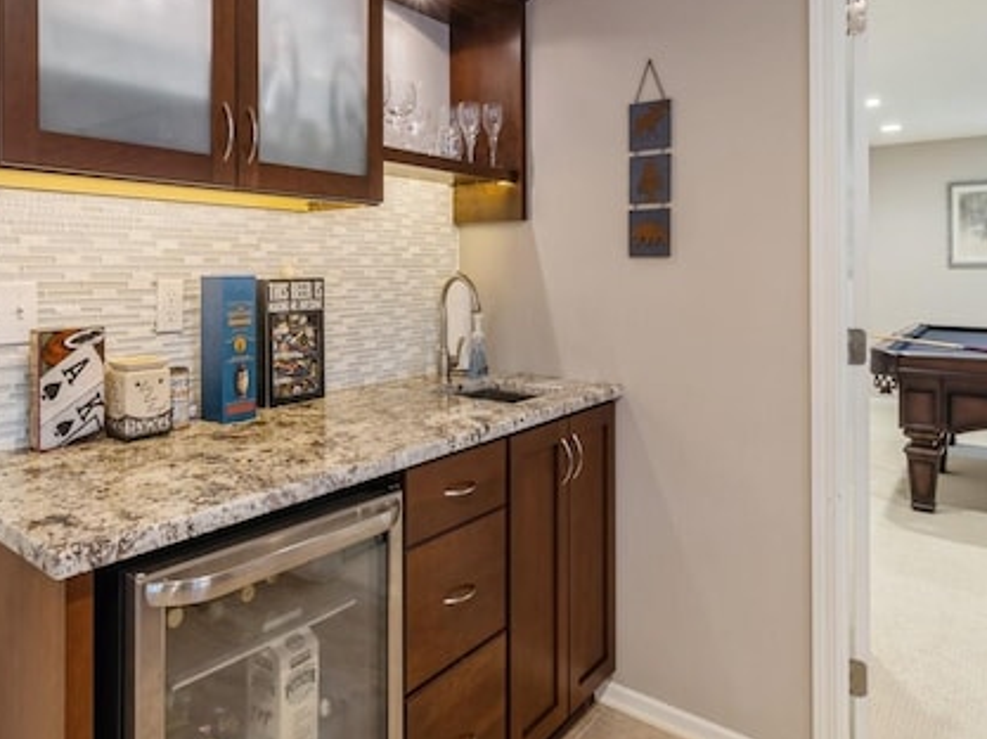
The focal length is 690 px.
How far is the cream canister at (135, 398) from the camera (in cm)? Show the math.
Edge pixels: (139, 356), (139, 439)
Physical span ≈ 17.3 cm
Span in pixels = 439 - 356 = 83 px
Depth = focal length · physical span / span in pixels = 690 · 17.3 / 83 = 143.8 cm
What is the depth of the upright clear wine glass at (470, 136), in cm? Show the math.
Edge pixels: (469, 102), (469, 162)
Physical span ≈ 20.0 cm
Span in pixels = 162 - 102 = 60 px
Depth = focal length · physical span / span in pixels = 690 · 20.0 / 60 = 230.0 cm
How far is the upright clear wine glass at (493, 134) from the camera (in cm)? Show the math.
Edge pixels: (491, 102), (495, 167)
Physical span ≈ 22.1 cm
Span in pixels = √((495 - 491)² + (167 - 102)²) = 65 px
Depth = focal length · physical span / span in pixels = 690 · 22.1 / 65 = 234.6 cm
